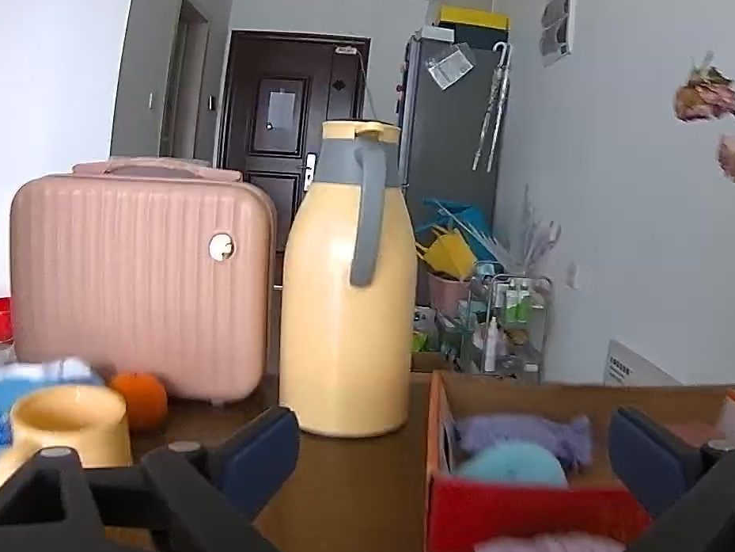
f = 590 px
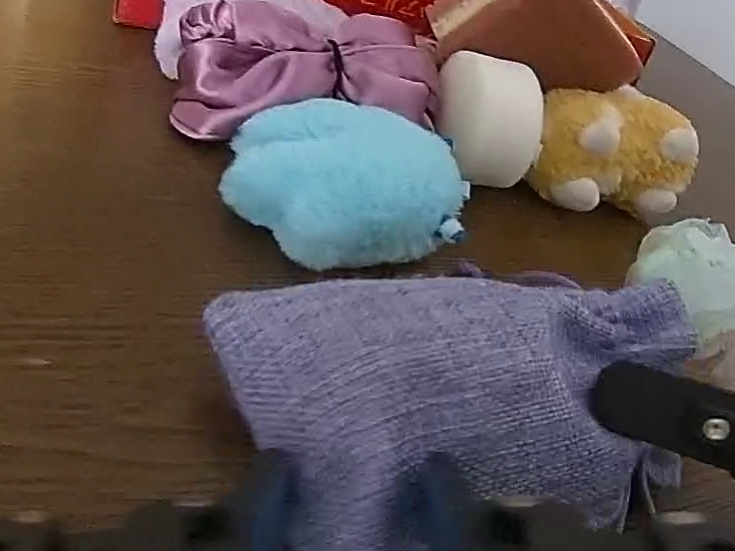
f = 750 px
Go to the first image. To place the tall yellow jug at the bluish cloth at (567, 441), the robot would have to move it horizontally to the right in the image.
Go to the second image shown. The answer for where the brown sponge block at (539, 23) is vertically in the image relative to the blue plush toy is up.
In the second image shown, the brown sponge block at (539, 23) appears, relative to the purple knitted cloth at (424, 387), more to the right.
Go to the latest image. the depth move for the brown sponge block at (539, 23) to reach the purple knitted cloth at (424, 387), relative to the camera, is closer
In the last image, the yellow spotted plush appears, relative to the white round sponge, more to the right.
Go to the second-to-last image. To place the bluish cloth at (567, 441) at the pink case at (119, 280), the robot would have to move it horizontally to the left in the image.
